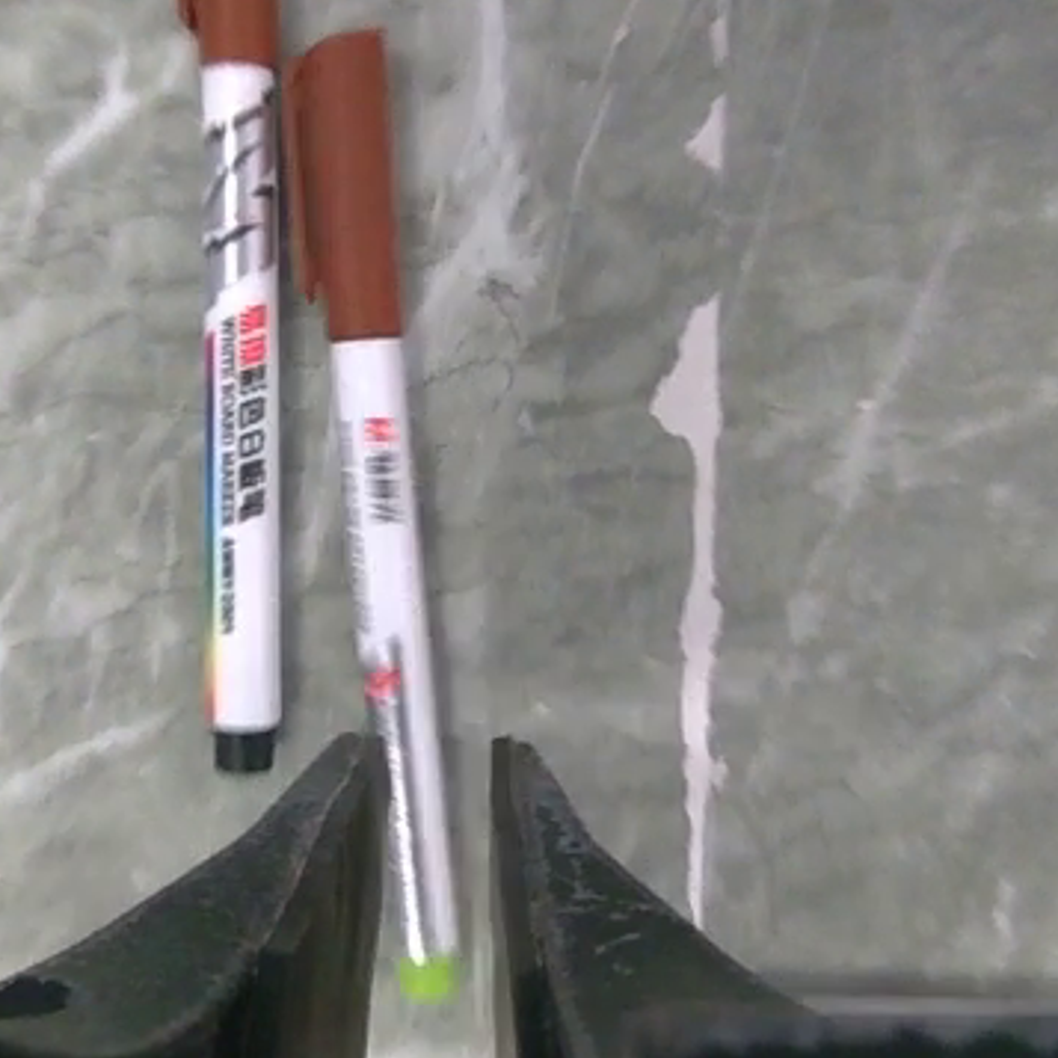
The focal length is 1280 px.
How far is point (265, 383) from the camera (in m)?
0.181
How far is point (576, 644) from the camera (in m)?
0.200
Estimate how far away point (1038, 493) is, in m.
0.204
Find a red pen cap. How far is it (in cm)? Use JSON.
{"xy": [342, 208], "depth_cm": 17.5}
